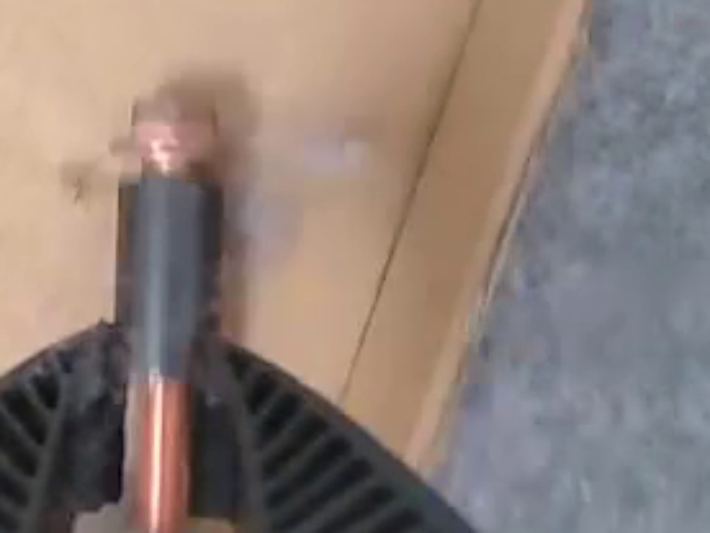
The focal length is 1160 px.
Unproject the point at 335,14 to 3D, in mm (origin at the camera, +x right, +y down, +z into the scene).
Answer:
(-3, -47, 213)

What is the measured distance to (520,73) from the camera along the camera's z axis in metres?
0.190

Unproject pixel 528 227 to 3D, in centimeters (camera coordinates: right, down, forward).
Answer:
(3.2, -0.7, 22.0)

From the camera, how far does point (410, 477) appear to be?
0.106 m

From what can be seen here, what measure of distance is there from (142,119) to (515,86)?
0.205 feet

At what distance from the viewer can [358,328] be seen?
215 mm

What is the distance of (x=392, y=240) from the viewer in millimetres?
217

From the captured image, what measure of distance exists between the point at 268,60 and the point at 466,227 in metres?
0.051

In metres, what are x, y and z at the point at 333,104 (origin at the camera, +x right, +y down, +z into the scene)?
(-0.004, -0.030, 0.213)

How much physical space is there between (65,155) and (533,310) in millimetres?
91

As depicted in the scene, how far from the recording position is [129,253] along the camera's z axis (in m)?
0.189

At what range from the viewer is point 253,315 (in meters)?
0.212

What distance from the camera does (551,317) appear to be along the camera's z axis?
22.1cm

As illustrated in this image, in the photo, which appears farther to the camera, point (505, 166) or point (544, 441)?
point (544, 441)

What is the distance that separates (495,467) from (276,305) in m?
0.050

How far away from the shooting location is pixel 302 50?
0.212m

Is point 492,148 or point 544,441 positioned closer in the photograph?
point 492,148

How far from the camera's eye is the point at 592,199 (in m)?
0.222

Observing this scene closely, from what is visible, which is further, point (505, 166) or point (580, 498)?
point (580, 498)

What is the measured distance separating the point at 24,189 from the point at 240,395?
0.103 meters

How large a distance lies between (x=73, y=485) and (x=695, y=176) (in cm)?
15.0
